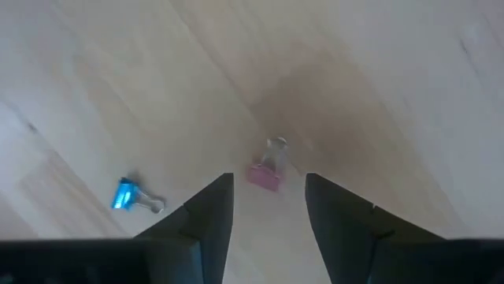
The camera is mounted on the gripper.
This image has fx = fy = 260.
From the viewpoint of someone standing in front of the camera but facing toward the lens, on which side, left or right, does the pink clip seen at (265, 175) sit relative to the blue clip seen at (127, 194)? Return JSON.

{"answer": "left"}

If a hook dragged the blue clip seen at (127, 194) horizontally until it lined up with the picture's centre, would it move right or left? Return JSON.

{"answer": "right"}

